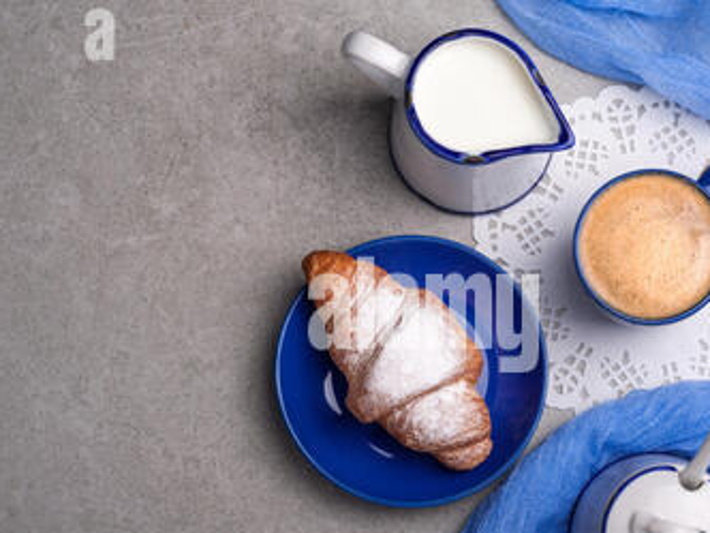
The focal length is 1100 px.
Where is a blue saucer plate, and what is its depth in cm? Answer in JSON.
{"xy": [371, 442], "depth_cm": 61.2}
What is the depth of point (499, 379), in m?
0.614
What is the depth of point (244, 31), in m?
0.643
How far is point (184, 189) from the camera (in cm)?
63.9
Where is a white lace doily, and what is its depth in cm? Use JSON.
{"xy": [563, 296], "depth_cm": 62.7}
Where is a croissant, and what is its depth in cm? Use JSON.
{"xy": [400, 358], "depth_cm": 57.9}
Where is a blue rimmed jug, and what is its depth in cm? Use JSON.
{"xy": [458, 161], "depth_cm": 55.0}
